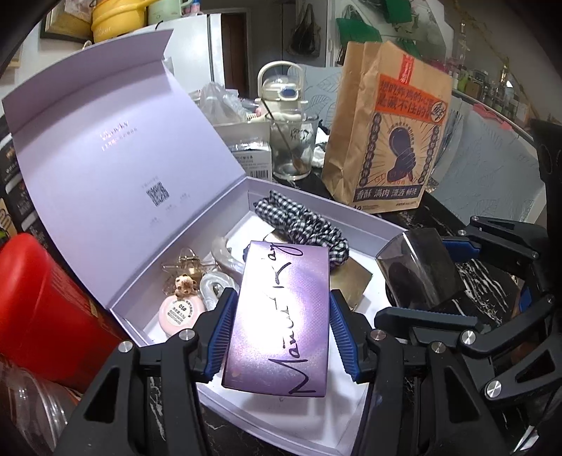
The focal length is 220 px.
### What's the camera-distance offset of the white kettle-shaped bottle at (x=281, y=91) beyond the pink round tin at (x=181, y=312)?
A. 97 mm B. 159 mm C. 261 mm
B

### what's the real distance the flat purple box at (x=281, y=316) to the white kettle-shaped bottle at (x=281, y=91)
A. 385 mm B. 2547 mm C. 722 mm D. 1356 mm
A

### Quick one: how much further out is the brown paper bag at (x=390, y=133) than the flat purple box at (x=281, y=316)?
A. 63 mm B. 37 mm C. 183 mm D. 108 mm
D

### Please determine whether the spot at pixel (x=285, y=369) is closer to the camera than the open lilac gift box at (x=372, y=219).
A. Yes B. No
A

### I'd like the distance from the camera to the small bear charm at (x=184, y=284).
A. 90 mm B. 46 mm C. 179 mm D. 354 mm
C

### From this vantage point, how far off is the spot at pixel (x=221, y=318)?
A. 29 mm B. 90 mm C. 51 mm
B

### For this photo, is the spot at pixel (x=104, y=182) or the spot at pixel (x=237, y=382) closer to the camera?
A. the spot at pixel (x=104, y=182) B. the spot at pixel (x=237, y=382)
B

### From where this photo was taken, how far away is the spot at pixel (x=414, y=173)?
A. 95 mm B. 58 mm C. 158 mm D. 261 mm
D

